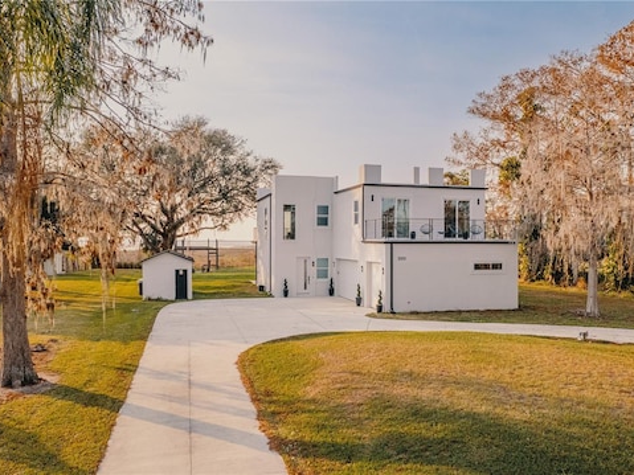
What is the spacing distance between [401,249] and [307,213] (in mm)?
6394

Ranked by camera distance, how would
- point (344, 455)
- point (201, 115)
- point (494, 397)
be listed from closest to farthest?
point (344, 455) → point (494, 397) → point (201, 115)

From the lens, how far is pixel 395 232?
1995 centimetres

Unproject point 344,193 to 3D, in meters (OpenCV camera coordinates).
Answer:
(1.20, -1.85, 21.78)

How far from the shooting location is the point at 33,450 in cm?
616

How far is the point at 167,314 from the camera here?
1756cm

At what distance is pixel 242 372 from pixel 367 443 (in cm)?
403

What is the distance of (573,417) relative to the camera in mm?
6441

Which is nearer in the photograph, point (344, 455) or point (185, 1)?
point (344, 455)

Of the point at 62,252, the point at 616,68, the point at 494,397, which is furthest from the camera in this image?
the point at 616,68

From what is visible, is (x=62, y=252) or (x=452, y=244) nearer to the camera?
(x=62, y=252)

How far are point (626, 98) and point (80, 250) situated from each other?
73.9ft

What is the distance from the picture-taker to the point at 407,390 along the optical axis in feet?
25.2

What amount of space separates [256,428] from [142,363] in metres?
4.49

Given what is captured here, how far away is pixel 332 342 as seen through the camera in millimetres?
11652

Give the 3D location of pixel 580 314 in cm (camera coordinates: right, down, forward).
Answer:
(888, 259, 1687)

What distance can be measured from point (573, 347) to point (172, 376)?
833 centimetres

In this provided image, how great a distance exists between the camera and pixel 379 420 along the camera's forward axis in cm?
667

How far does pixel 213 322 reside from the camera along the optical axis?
1558cm

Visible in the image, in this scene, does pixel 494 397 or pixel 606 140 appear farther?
pixel 606 140

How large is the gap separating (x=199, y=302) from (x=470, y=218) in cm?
1153

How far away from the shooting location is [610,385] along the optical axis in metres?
7.77

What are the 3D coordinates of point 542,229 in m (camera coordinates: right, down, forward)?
(9.11, -0.32, 20.33)
